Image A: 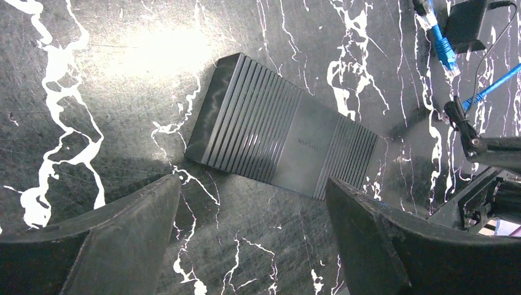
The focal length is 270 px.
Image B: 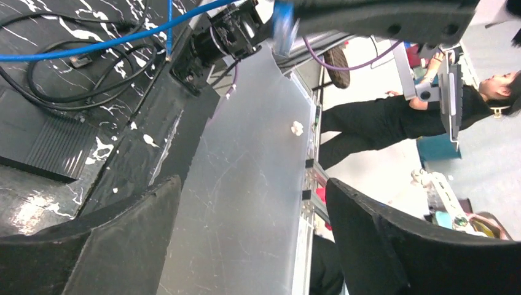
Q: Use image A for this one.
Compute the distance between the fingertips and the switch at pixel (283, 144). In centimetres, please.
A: 3.5 cm
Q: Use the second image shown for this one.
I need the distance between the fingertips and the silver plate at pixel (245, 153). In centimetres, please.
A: 44.0 cm
